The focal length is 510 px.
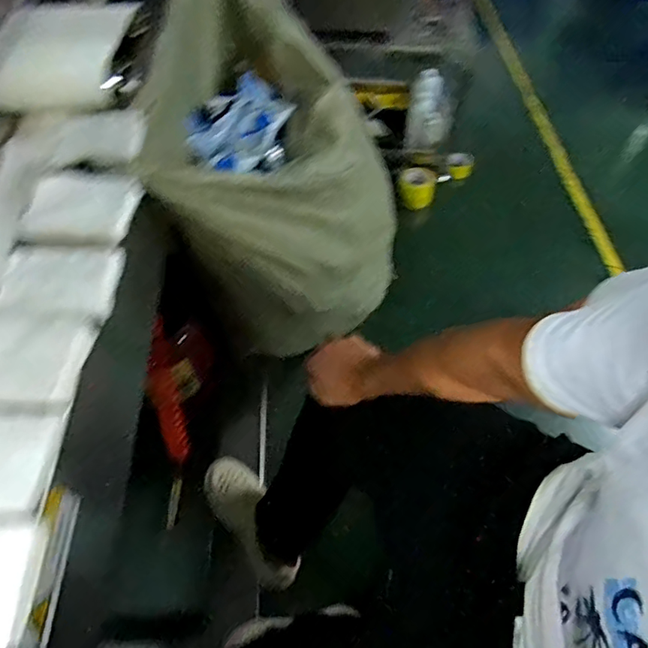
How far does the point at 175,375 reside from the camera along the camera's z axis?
1187mm

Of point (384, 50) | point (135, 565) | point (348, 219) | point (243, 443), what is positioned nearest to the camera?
point (348, 219)

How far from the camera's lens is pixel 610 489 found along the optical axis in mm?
310

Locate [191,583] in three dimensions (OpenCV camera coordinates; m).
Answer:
(-0.278, 0.543, 1.087)

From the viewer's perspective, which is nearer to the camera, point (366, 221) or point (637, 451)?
point (637, 451)

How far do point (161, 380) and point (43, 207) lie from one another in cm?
71.0

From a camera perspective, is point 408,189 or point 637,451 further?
point 408,189

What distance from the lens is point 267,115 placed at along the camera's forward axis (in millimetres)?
926

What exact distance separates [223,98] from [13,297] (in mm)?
693

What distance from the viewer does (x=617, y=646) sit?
27.0 cm

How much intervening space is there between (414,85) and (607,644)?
6.403 feet

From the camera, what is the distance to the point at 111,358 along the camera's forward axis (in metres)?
1.128

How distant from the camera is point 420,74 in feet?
6.077

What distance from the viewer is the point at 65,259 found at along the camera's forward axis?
1.577 feet

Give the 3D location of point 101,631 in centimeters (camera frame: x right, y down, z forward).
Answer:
(-40.6, 56.2, 95.0)

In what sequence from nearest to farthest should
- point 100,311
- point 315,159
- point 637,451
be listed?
point 637,451
point 100,311
point 315,159

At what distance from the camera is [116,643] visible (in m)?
0.955

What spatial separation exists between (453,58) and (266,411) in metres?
1.350

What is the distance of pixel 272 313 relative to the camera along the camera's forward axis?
1140mm

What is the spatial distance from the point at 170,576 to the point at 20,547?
82.2cm

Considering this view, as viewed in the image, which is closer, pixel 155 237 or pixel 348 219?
pixel 348 219

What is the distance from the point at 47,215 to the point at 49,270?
0.080 meters

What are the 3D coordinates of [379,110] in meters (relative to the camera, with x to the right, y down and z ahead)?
(0.224, -0.861, 2.031)
